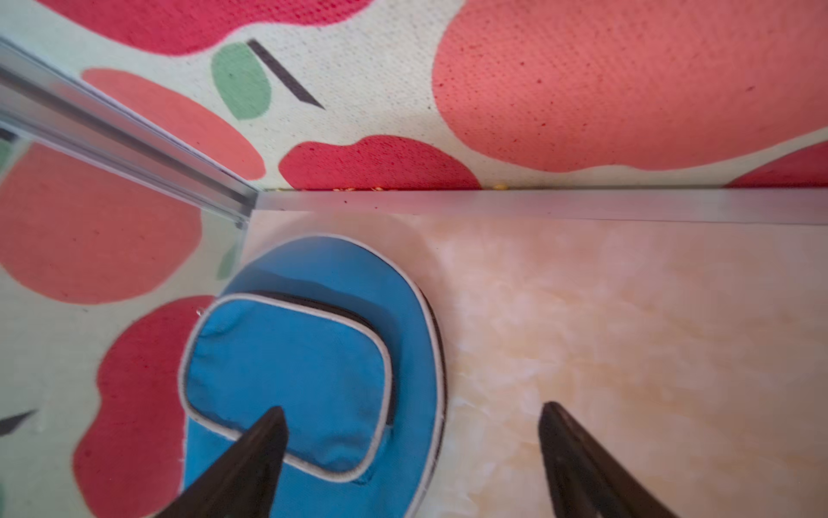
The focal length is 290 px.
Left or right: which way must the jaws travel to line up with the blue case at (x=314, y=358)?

left

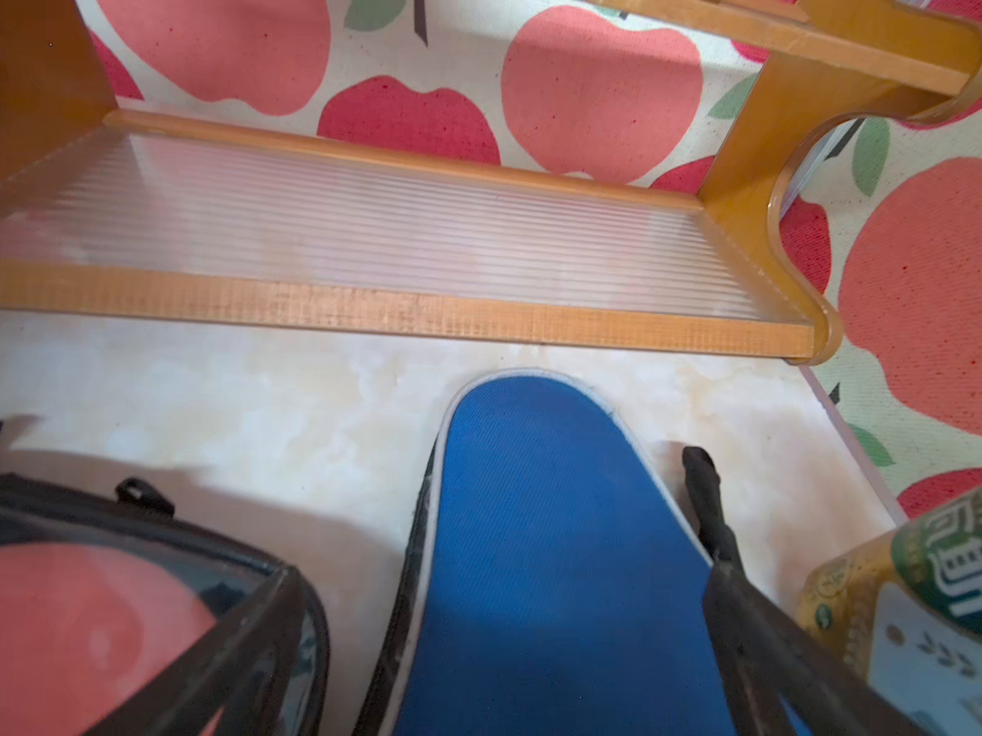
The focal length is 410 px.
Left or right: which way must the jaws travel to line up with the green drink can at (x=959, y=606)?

right

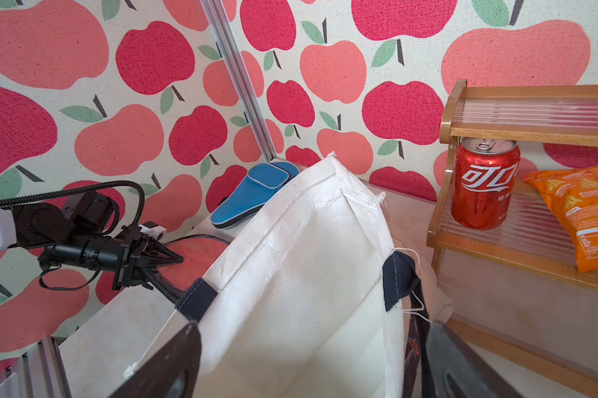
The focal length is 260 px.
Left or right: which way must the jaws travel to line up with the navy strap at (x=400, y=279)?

right

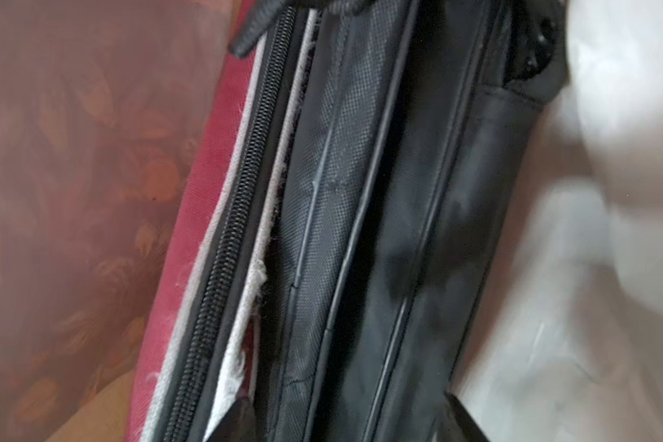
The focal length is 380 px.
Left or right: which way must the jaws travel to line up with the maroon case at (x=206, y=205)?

left

